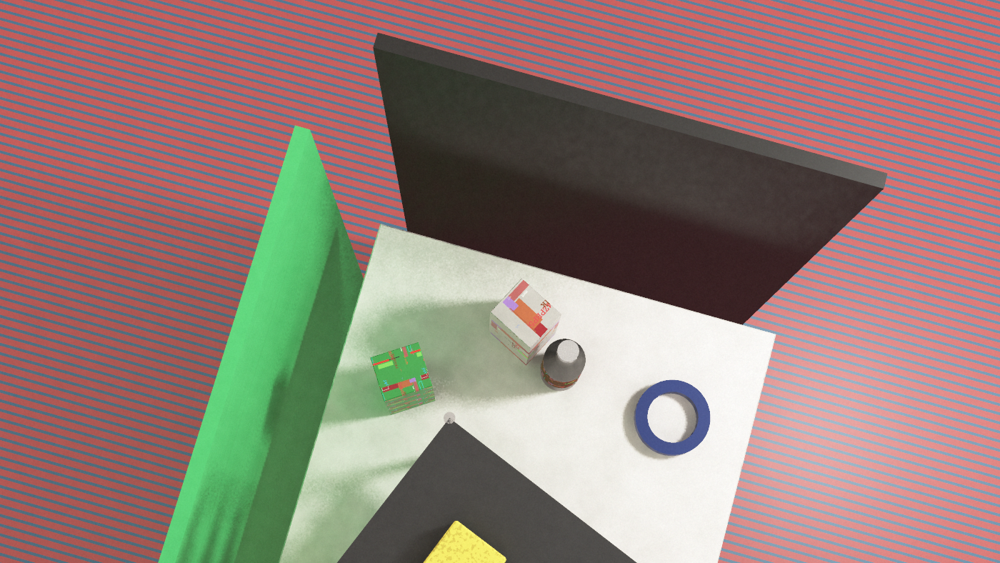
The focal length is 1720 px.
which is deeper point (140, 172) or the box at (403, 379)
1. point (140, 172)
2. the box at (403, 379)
1. point (140, 172)
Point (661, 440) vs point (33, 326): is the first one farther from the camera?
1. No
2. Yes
1. No
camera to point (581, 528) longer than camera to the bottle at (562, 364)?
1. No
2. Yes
1. No
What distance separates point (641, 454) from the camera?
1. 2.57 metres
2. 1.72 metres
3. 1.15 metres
1. 2.57 metres
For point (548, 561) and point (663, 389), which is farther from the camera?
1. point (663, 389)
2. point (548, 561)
1. point (663, 389)
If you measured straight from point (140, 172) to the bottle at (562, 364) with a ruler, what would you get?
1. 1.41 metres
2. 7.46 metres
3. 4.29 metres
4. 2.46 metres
1. 1.41 metres
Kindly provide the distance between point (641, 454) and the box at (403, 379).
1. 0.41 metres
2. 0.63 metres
1. 0.41 metres
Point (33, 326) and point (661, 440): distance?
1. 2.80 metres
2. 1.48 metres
2. 1.48 metres
